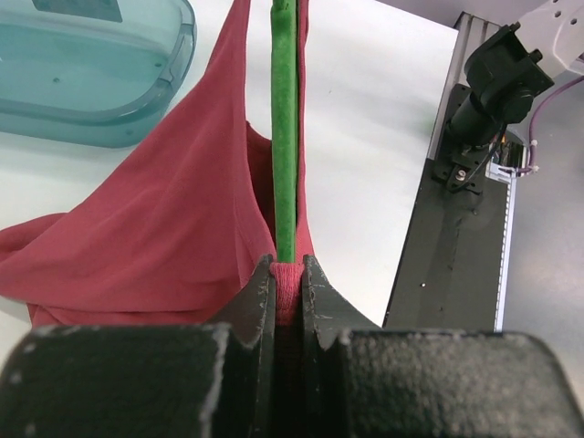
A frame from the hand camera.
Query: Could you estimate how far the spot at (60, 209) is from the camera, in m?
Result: 0.395 meters
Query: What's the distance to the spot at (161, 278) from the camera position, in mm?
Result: 321 millimeters
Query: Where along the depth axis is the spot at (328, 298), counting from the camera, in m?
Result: 0.097 meters
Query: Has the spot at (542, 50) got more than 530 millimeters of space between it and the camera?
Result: Nope
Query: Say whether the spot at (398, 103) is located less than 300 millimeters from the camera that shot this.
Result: Nope
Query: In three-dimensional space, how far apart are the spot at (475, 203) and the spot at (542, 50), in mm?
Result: 186 millimeters
